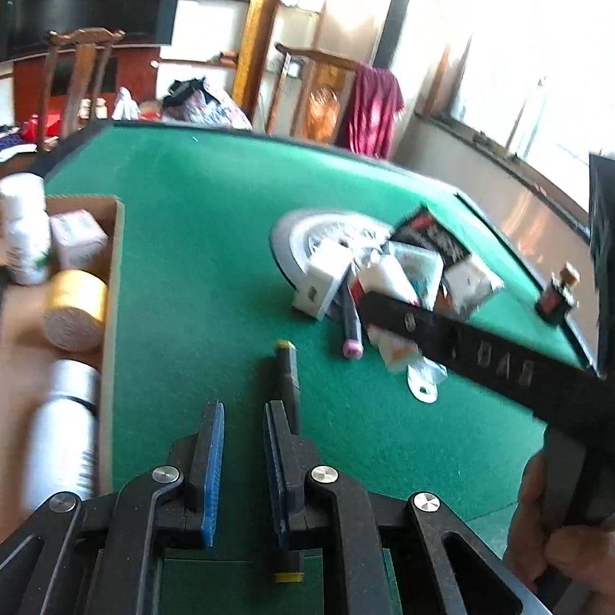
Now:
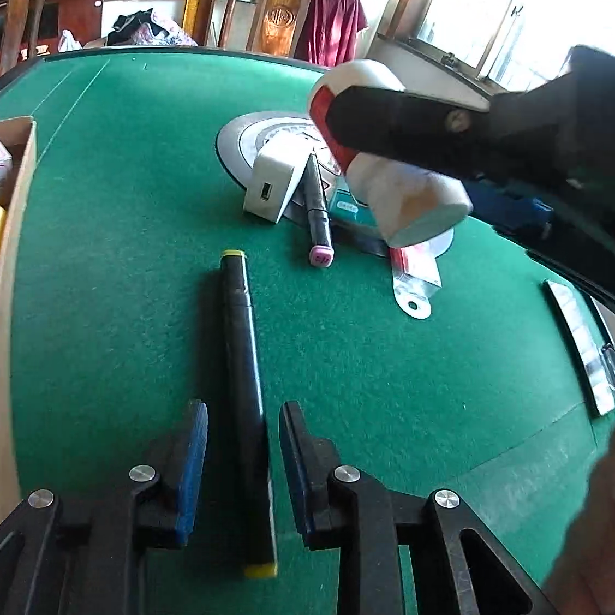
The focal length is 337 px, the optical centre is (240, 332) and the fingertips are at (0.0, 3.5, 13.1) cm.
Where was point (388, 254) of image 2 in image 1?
[406, 346]
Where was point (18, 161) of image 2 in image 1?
[111, 241]
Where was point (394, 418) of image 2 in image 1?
[399, 479]
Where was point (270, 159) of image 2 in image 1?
[316, 269]
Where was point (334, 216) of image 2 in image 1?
[365, 316]
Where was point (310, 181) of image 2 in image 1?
[348, 285]
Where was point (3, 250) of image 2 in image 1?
[108, 319]
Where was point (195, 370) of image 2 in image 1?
[250, 434]
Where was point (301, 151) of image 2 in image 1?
[342, 261]
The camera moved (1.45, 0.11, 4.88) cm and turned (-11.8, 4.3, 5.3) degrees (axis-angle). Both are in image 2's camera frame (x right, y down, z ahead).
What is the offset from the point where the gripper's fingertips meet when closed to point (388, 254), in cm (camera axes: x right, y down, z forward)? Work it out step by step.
Match in image 1: (406, 346)
Lens distortion: too large to triangulate
Depth by eye ~ 21.1 cm
Right of the camera ~ 10.1 cm
Down from the camera ~ -5.4 cm
Offset = (right, down, depth) - fingertips = (10.1, -5.4, 21.1) - (0.0, 3.5, 13.1) = (10.1, -8.9, 8.0) cm
If I closed now, would that point be between the fingertips? no
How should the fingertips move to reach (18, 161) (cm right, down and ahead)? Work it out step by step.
Match in image 1: (111, 241)
Lens distortion: too large to triangulate
Depth by eye ~ 18.6 cm
Right of the camera ~ -16.5 cm
Down from the camera ~ -12.7 cm
Offset = (right, down, depth) - fingertips = (-16.5, -12.7, 18.6) - (0.0, 3.5, 13.1) = (-16.5, -16.2, 5.5) cm
If I closed now, would that point be between the fingertips? no
